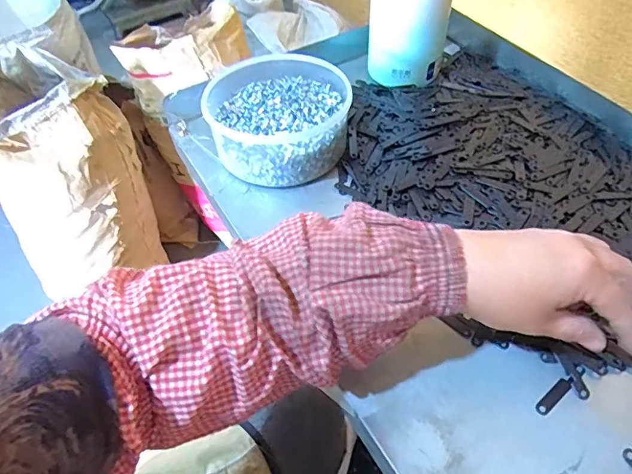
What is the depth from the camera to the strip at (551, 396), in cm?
33.5
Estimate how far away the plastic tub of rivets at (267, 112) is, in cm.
51.5
